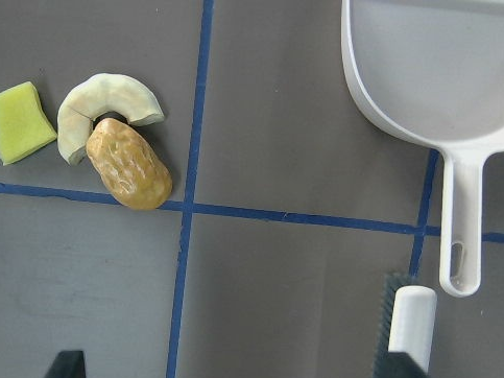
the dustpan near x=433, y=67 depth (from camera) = 18.7 in.
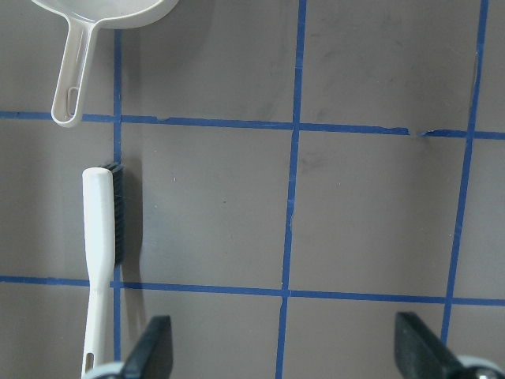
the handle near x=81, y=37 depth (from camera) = 18.6 in.
